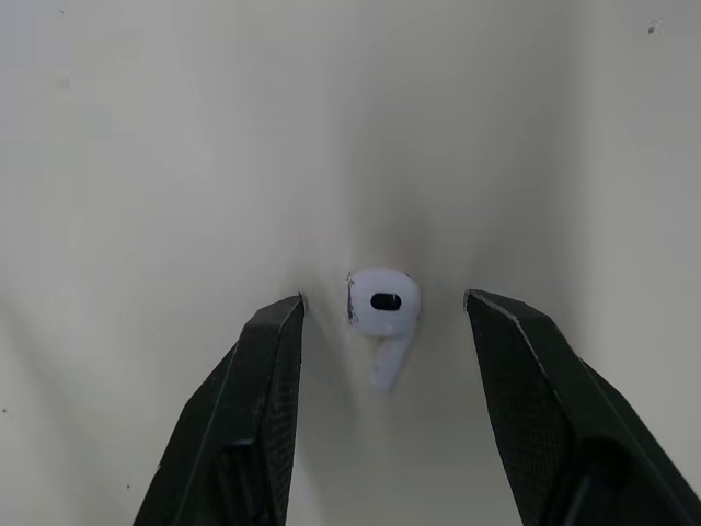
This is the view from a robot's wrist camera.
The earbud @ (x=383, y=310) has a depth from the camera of 98 mm.
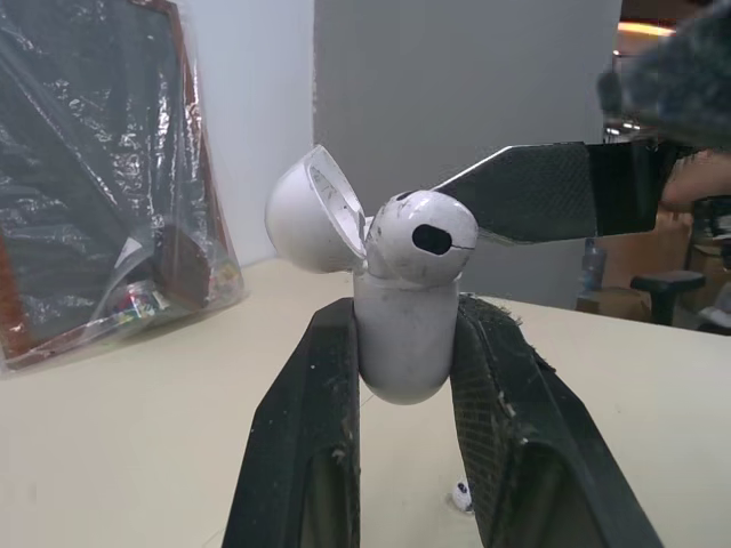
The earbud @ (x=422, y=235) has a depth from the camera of 71 mm.
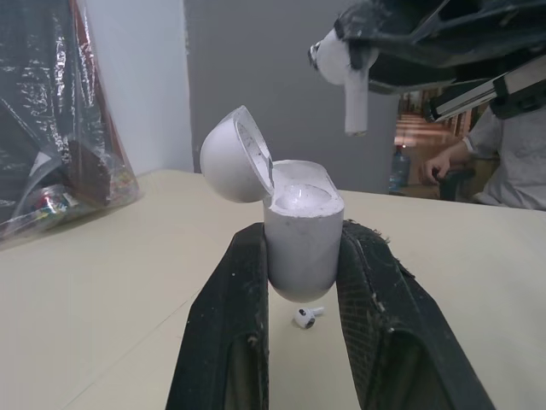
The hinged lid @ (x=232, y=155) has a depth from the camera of 75 mm.
